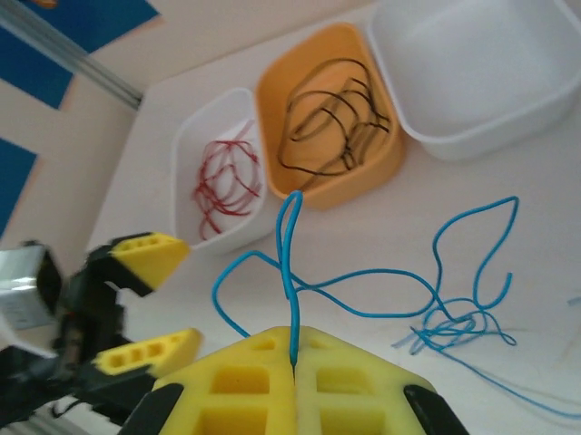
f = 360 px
Give me the range from the camera to point [228, 236]. Report lengths in inches. No need to be exact. Leave out the unit. 17
Point [114, 251] and point [304, 312]: how much farther off is the second one? Report lengths in inches. No need to be exact. Leave out the unit. 4
Using depth, how far is point [114, 251] from point [228, 236]? Report lengths in inches. No need to be exact. Leave out the unit. 6
How far is point [64, 107] from where the picture was taken? Report lengths in inches. No need to be exact. Leave out the unit. 31
What's the distance from my viewpoint to point [269, 288]? Report lengths in inches. No need to be exact. Leave out the unit. 18
Depth estimate for point [487, 31], please. Report lengths in inches. No need to be exact. Leave out the unit. 16
How far is it from point [64, 107] over to point [269, 288]? Report lengths in inches. No need to be exact. Leave out the unit. 26
